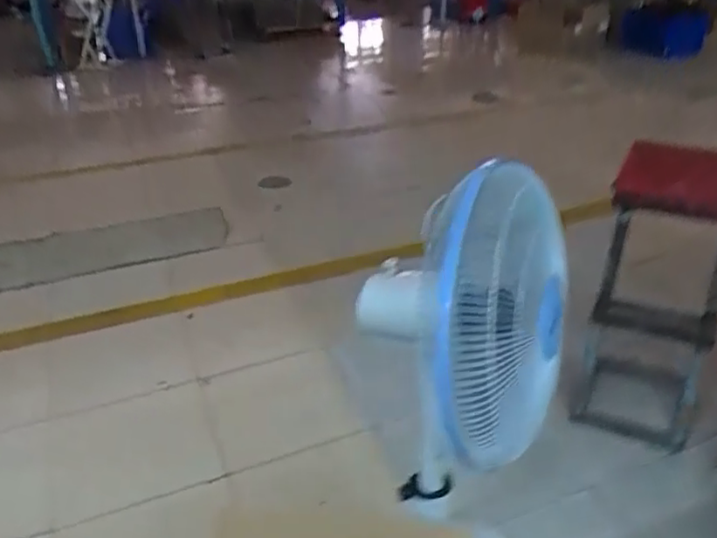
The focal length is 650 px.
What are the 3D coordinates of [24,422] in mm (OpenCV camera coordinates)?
(-965, 445, 1929)

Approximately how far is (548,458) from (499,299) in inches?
36.93

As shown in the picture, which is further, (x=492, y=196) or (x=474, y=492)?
(x=474, y=492)

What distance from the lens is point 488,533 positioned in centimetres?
156.2

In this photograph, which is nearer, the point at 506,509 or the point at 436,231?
the point at 436,231

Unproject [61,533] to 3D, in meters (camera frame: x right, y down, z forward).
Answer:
(-0.741, 0.661, 1.660)

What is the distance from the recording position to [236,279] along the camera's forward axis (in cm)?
266.9

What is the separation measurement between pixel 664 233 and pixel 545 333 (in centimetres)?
82.7

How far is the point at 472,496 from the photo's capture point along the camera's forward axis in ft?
5.339

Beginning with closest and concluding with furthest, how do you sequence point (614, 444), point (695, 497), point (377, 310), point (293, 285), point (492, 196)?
point (492, 196), point (377, 310), point (695, 497), point (614, 444), point (293, 285)

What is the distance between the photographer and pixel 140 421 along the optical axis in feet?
6.470

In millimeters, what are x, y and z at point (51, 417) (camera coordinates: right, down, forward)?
(-913, 443, 1977)

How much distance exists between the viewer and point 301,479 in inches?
64.24

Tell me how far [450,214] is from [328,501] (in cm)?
98.1

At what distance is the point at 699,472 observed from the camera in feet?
5.008

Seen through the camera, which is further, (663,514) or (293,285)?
(293,285)

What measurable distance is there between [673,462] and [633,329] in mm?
340

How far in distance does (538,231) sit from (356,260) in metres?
1.634

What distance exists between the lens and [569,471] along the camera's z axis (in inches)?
64.20

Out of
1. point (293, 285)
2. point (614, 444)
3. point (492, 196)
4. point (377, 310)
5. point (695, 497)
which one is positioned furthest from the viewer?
point (293, 285)

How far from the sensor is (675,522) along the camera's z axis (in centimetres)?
148.0

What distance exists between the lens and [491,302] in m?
0.934

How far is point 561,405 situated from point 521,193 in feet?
3.487
